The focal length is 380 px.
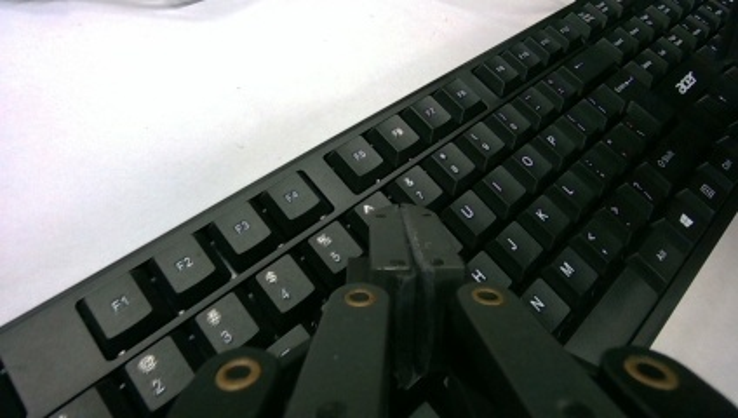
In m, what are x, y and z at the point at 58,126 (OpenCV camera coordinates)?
(-0.123, -0.033, 0.148)

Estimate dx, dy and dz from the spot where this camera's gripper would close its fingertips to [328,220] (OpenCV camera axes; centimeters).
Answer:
(-2.3, -0.4, 1.2)

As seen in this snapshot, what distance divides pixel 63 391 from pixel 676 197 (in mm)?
218

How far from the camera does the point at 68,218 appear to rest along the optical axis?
0.131 m

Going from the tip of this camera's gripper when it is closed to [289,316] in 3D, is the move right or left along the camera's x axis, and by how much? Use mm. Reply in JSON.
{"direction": "left", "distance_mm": 32}

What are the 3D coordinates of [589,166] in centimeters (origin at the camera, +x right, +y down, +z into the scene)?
(9.1, -1.8, 15.5)

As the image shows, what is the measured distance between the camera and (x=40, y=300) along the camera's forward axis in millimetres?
118

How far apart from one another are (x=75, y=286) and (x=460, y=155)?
0.424ft

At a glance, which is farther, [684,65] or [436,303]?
[684,65]

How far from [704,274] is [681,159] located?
0.170 feet

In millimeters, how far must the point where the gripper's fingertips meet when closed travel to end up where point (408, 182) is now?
27

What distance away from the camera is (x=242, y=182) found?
149 millimetres

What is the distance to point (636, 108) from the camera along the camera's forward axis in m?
0.178

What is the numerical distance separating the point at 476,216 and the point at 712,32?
0.223 m

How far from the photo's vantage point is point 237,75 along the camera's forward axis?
175 millimetres

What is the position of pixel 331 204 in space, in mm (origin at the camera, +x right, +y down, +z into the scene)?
(-13, -2, 129)

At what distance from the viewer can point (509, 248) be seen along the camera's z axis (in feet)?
0.427

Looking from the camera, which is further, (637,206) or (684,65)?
(684,65)

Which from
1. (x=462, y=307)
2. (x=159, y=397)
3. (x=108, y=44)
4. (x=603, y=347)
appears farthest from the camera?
(x=108, y=44)

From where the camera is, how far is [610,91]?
0.588 feet

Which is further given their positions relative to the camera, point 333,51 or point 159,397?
point 333,51

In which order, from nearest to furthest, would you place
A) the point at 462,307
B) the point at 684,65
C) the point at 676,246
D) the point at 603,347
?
the point at 462,307
the point at 603,347
the point at 676,246
the point at 684,65

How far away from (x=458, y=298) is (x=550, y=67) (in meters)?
0.163

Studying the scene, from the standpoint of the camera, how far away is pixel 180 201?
0.464 feet

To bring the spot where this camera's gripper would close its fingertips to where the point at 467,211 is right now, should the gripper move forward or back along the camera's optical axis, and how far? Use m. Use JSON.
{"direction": "forward", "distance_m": 0.020}

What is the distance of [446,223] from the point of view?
0.131 meters

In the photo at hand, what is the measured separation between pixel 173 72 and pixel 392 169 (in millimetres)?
112
